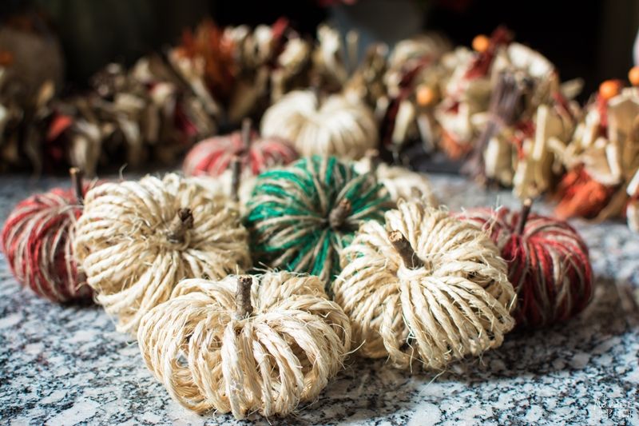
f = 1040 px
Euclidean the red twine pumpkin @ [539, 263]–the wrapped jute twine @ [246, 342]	0.133 m.
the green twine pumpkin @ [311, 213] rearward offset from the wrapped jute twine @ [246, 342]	0.065 m.
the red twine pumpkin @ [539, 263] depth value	0.427 m.
